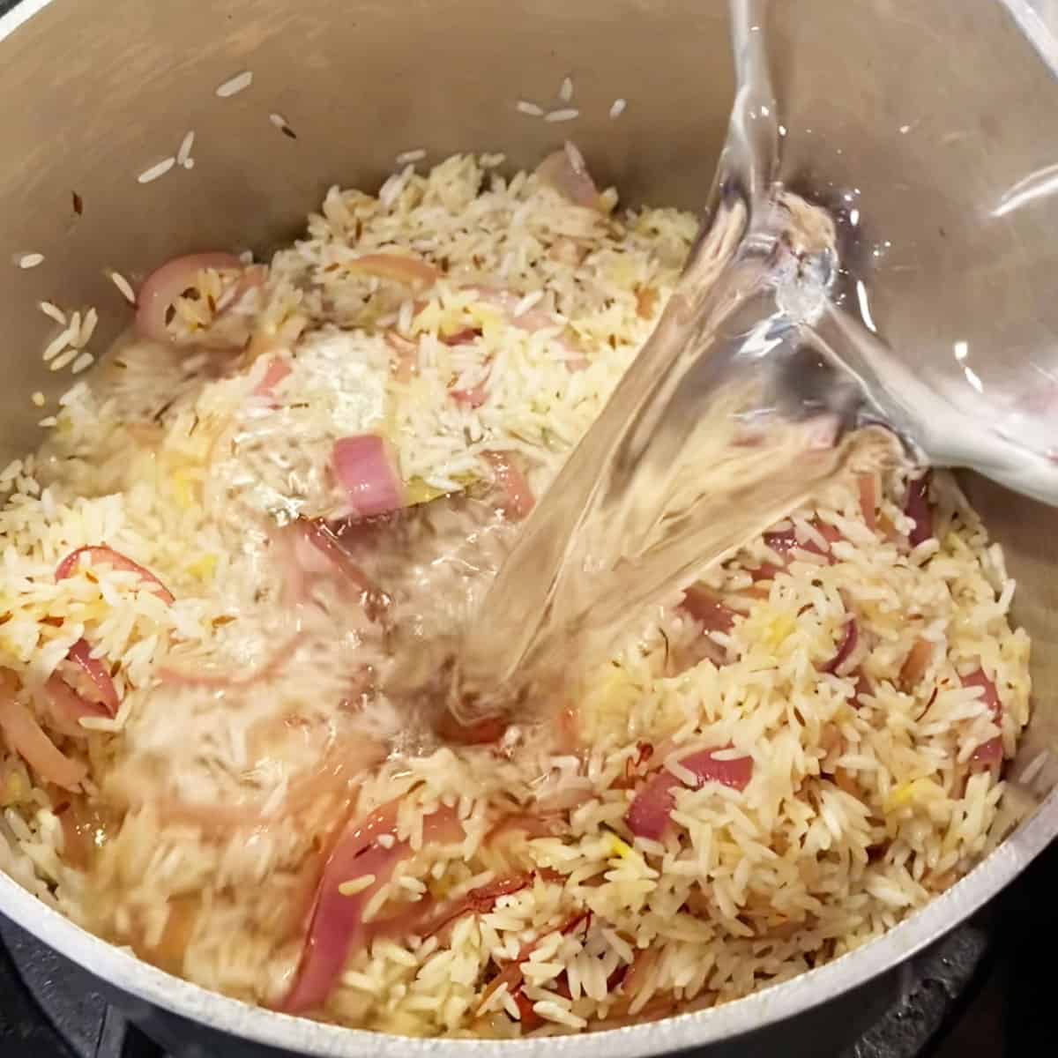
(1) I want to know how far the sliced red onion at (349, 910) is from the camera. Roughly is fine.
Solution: 0.33 m
